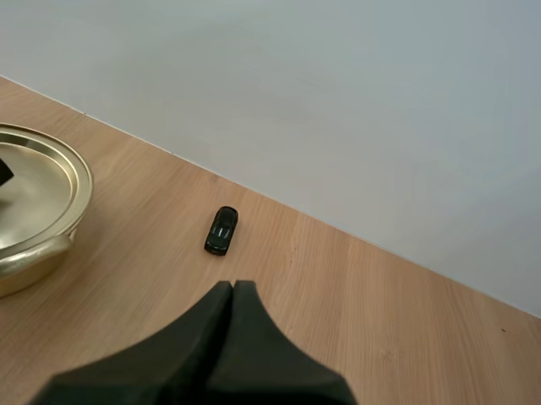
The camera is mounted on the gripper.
I need to know whether the car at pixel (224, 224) is narrow enough for fingers that open to 5 cm. Is it? Answer: Yes
Seen in the photo, is the lid positioned left or right of the car? Answer: Left
